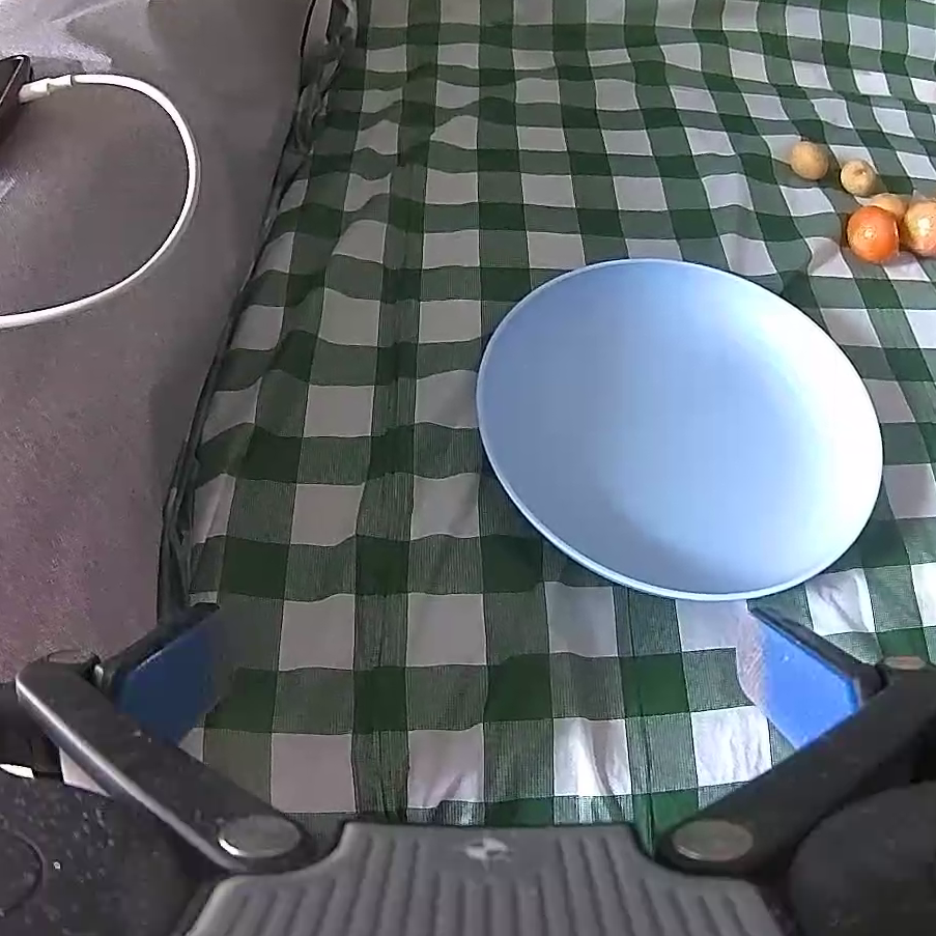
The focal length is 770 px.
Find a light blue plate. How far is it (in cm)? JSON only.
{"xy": [664, 415], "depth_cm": 36.1}
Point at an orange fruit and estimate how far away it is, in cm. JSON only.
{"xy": [872, 228], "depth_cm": 42.7}
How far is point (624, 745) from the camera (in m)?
0.275
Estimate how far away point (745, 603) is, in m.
0.310
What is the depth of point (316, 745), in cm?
26.4
